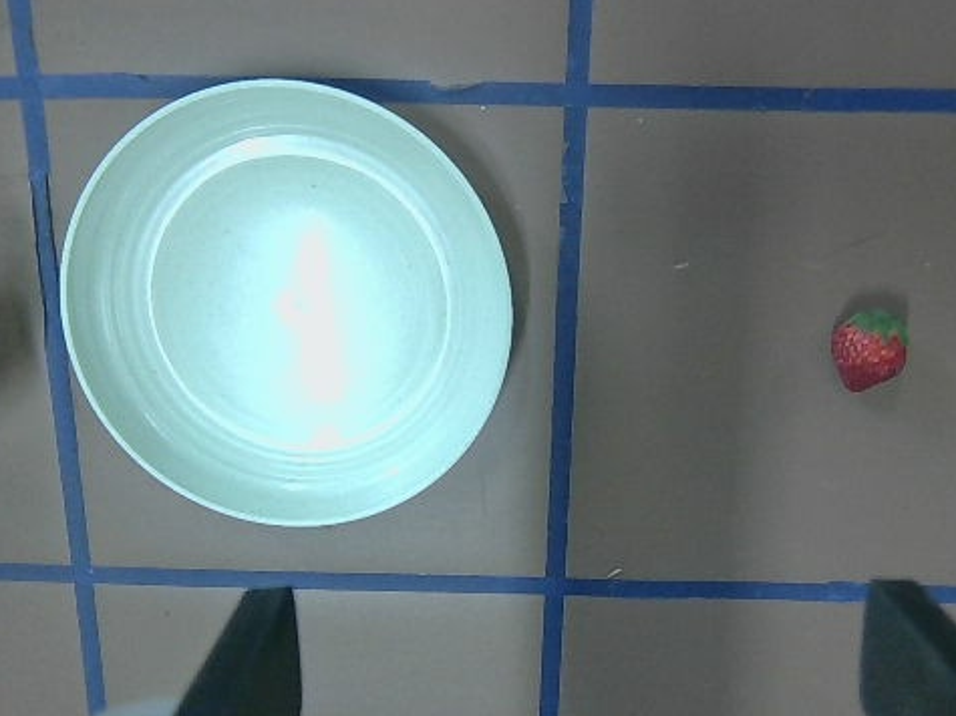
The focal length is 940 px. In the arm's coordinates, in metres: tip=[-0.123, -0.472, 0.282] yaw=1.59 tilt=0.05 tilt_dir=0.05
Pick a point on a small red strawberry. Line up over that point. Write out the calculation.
Small red strawberry: at (868, 346)
Spot straight below the gripper: (549, 302)
Error right in the image: about 0.139 m
Error up in the image: about -0.018 m
Image right, in the arm's axes = (cos(yaw), sin(yaw)) = (cos(1.59), sin(1.59)) = (-0.019, 1.000)
Image up, in the arm's axes = (-sin(yaw), cos(yaw)) = (-1.000, -0.019)
Move = error right * image right + error up * image up = 0.139 * (-0.019, 1.000) + (-0.018) * (-1.000, -0.019) = (0.015, 0.139) m
Target = tip + move = (-0.123, -0.472) + (0.015, 0.139) = (-0.108, -0.333) m
Distance to move = sqrt(0.015^2 + 0.139^2) = 0.140 m
Lined up before the move (within 0.02 m)? 0.140 >= 0.02, so no
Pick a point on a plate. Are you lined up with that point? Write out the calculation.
Plate: at (286, 308)
Spot straight below the gripper: (549, 302)
Error right in the image: about -0.120 m
Error up in the image: about 0.000 m
Image right, in the arm's axes = (cos(yaw), sin(yaw)) = (cos(1.59), sin(1.59)) = (-0.019, 1.000)
Image up, in the arm's axes = (-sin(yaw), cos(yaw)) = (-1.000, -0.019)
Move = error right * image right + error up * image up = -0.120 * (-0.019, 1.000) + 0.000 * (-1.000, -0.019) = (0.002, -0.120) m
Target = tip + move = (-0.123, -0.472) + (0.002, -0.120) = (-0.121, -0.592) m
Distance to move = sqrt(0.002^2 + (-0.120)^2) = 0.120 m
Lined up (within 0.02 m)? 0.120 >= 0.02, so no
